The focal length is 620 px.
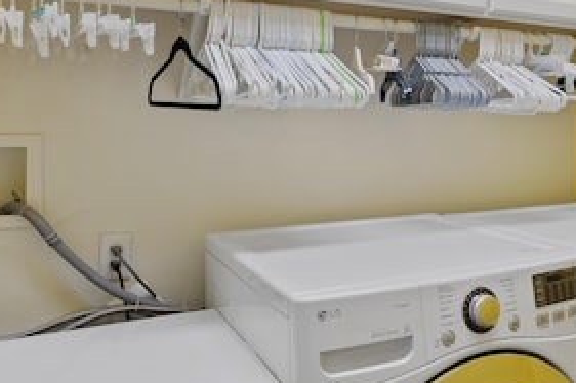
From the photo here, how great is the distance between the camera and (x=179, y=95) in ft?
5.46

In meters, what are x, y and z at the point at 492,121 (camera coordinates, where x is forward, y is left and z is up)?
(2.04, -0.71, 0.24)

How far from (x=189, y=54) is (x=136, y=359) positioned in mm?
638

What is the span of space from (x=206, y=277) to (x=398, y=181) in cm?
65

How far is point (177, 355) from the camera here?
1338 millimetres

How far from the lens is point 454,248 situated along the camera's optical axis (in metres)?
1.44

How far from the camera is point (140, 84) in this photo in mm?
1660

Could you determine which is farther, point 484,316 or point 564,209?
point 564,209

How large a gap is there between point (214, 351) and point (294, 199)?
59 cm

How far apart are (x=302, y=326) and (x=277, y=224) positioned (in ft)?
2.52

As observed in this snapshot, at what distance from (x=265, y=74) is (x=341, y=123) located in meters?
0.54

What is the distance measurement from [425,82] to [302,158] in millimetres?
456

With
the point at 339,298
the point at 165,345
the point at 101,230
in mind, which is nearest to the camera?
the point at 339,298

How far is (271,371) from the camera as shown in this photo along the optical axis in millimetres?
1205

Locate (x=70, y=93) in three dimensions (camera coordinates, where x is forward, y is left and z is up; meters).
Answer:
(1.61, 0.50, 0.24)

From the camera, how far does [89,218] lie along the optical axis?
65.1 inches

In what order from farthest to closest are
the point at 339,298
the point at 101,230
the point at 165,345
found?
1. the point at 101,230
2. the point at 165,345
3. the point at 339,298

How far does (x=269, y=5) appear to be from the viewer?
1.48 m

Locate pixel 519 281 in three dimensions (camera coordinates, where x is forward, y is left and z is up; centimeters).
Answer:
(121, -47, -18)

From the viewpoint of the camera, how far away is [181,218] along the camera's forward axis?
1729 mm

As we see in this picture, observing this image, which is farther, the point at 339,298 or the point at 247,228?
the point at 247,228

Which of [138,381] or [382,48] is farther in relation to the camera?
[382,48]

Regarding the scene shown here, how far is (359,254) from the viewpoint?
1.42m
